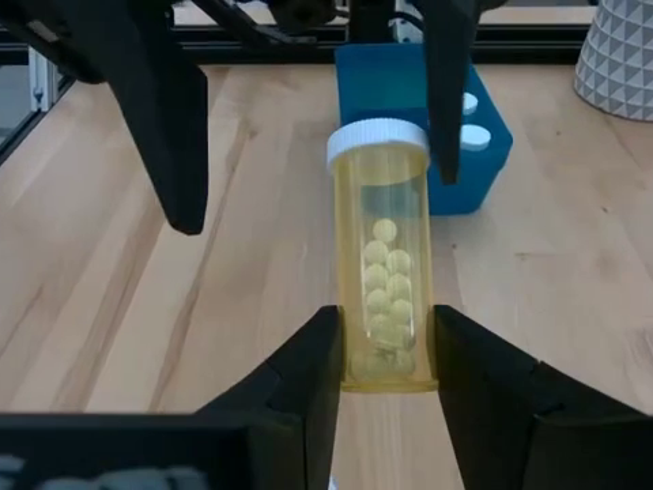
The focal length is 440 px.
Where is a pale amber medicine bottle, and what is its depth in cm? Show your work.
Location: (376, 149)
Endpoints: (376, 118), (386, 390)
Apparent size = √((386 - 376)² + (390 - 118)²) = 272 px
Real size ≈ 6.2 cm
Depth = focal length · real size / apparent size = 440 · 6.2 / 272 = 10.0 cm
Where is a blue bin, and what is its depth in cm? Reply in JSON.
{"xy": [380, 68], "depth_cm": 43.8}
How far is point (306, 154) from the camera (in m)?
0.421
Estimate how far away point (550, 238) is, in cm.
34.2
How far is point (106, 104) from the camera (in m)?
0.492
